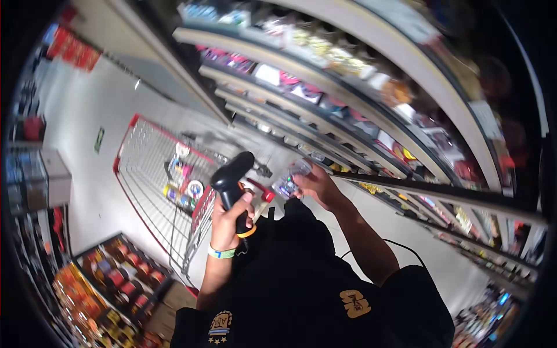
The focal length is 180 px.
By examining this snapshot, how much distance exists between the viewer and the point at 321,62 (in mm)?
298

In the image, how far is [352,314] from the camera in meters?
0.172

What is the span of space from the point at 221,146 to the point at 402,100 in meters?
1.290

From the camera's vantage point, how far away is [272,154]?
141.8 centimetres

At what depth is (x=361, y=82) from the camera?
0.978 ft

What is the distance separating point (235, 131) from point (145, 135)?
2.318ft

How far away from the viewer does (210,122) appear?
1.329 m

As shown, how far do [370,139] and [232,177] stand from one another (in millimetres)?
473

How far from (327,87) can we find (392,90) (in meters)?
0.138

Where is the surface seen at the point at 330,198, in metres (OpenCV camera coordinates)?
(0.101, 0.044, 0.367)

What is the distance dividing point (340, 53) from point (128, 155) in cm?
110.1

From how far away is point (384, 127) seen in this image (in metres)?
0.361

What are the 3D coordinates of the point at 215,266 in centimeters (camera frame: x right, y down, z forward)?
(-13.9, 18.5, 32.2)

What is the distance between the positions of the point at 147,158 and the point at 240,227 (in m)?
0.955

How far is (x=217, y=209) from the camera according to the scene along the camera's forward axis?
1.090 ft

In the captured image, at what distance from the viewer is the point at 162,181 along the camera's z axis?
3.070ft

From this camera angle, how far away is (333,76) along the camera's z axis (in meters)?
0.317

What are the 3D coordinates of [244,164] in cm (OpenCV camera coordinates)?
(-7.4, -2.4, 34.0)
